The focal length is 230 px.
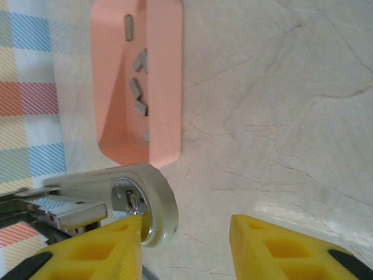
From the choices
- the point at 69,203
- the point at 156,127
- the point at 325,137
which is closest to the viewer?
the point at 69,203

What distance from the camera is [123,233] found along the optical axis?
0.07 m

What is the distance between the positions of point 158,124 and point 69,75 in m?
0.39

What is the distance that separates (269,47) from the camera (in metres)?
0.16

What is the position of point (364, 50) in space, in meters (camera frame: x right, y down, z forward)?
(0.095, -0.047, 0.119)

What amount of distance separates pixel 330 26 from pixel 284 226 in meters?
0.13

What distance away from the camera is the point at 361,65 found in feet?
0.40

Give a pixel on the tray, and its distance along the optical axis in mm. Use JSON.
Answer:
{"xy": [166, 88], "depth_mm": 219}

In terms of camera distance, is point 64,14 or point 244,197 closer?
point 244,197

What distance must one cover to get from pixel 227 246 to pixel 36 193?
0.536 ft

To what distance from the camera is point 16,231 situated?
63.0 centimetres

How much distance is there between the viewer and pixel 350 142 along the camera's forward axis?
0.13 m

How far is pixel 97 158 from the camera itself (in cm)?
43.8

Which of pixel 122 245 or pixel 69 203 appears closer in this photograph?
pixel 122 245

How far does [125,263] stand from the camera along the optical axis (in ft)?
0.21

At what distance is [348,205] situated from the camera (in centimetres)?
13.3

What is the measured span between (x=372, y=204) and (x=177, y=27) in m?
0.20

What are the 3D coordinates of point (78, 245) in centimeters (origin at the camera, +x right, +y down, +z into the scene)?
(-3.1, 3.1, 6.8)
